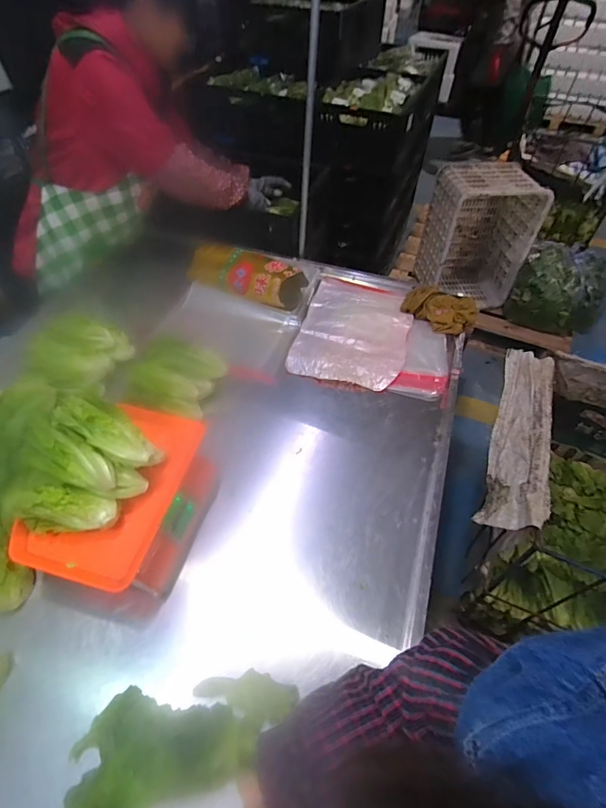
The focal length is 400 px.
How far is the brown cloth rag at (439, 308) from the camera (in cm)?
107.7
